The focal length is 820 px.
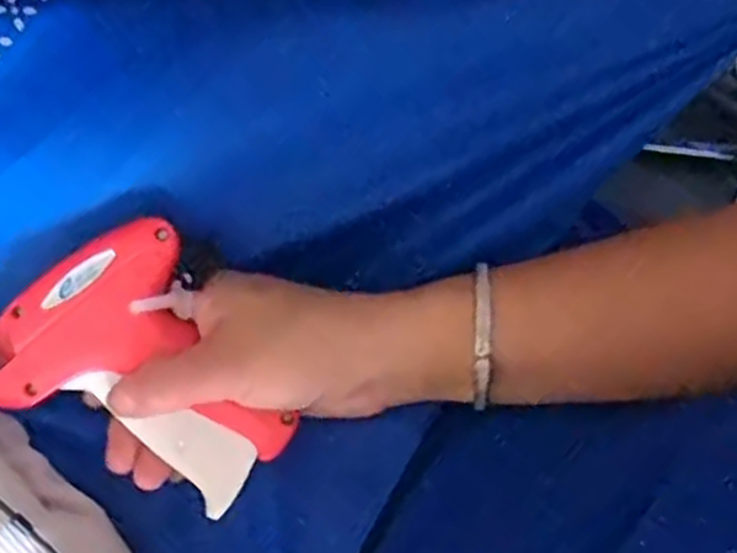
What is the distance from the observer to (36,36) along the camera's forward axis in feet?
1.12

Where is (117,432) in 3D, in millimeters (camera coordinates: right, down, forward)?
(-105, 65, 340)

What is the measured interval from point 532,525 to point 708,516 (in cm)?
7.1

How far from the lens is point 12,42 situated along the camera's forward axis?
339 millimetres

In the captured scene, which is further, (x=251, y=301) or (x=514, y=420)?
(x=514, y=420)

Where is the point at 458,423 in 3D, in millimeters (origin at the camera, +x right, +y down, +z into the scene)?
(40, 66, 372)

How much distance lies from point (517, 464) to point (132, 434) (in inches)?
6.58

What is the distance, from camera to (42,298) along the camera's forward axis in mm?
332

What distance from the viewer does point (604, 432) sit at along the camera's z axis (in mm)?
356

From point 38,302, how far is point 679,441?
0.889 feet

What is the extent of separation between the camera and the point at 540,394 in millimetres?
345

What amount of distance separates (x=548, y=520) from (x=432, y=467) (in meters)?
0.05

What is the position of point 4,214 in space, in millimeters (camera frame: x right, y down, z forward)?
(-156, -26, 345)

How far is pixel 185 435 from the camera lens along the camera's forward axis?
340 mm

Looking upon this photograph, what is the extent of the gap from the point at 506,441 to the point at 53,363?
197 mm

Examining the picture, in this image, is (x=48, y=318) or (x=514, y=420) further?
(x=514, y=420)

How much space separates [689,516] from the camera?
342 mm

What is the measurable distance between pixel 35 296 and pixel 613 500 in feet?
0.84

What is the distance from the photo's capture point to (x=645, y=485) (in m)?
0.35

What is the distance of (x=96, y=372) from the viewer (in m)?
0.34
